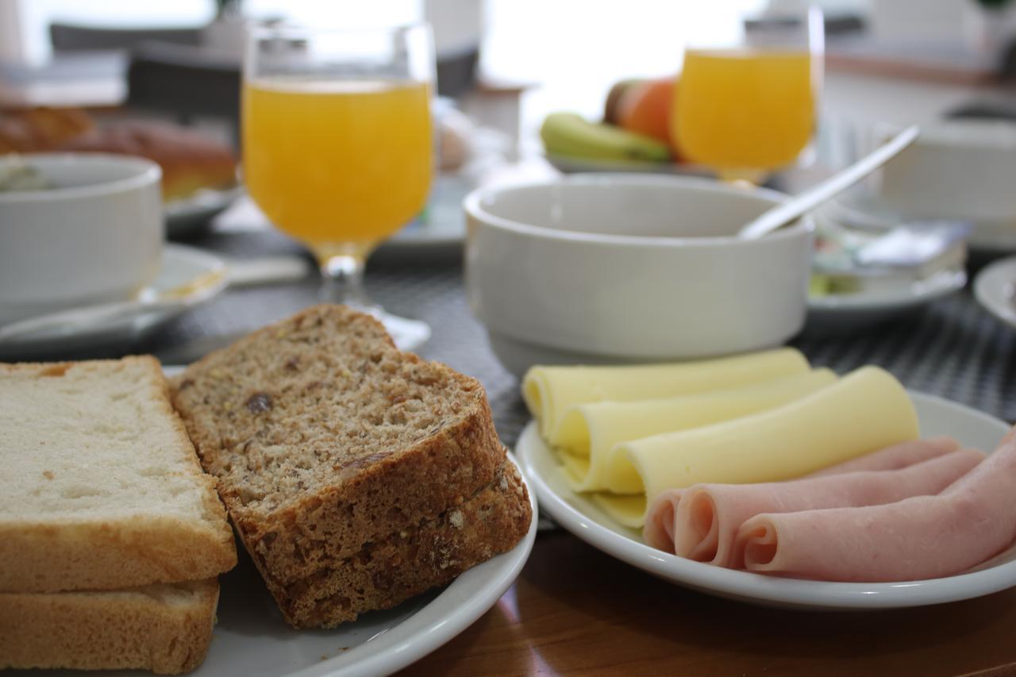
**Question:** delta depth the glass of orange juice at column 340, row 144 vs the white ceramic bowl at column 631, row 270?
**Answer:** 117 millimeters

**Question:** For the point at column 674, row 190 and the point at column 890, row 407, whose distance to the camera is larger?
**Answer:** The point at column 674, row 190

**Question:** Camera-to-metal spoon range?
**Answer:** 597 millimeters

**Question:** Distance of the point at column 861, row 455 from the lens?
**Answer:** 483 millimeters

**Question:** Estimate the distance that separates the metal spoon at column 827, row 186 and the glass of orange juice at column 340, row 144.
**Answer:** 209 millimeters

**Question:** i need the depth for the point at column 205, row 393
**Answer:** 493 millimeters

